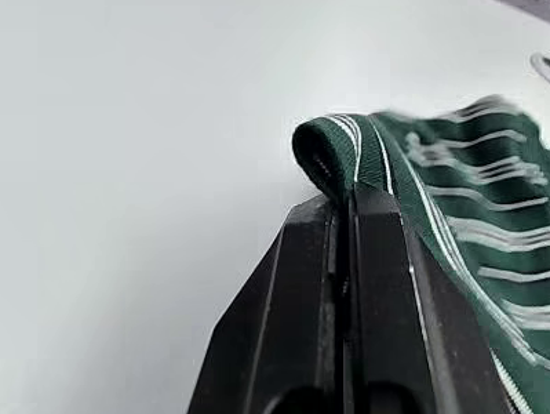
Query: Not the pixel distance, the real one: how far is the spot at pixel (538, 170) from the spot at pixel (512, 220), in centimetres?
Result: 3.6cm.
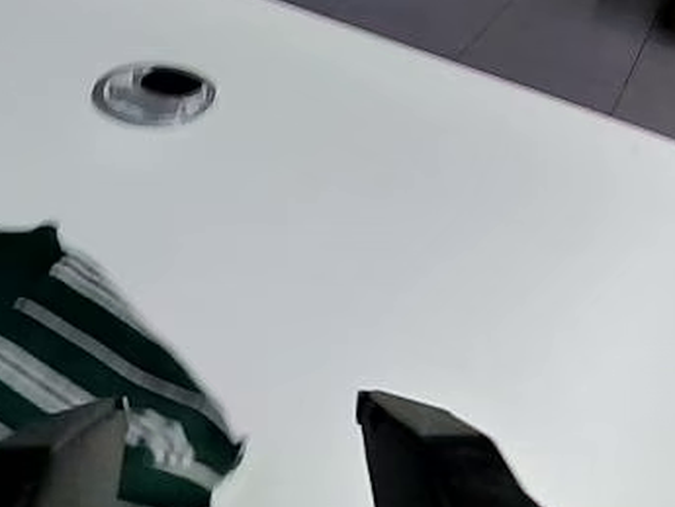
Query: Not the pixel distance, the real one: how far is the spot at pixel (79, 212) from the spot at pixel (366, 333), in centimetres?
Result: 13.6cm.
